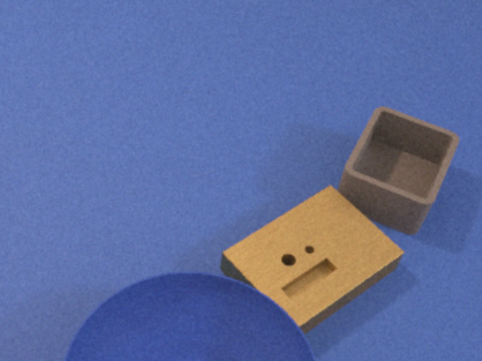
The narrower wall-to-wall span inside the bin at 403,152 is 5.9cm.
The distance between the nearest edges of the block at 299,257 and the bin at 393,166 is 0.7cm.
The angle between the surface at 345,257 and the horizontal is 0°.
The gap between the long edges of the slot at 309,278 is 1.2cm.
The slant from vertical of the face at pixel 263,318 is 40°.
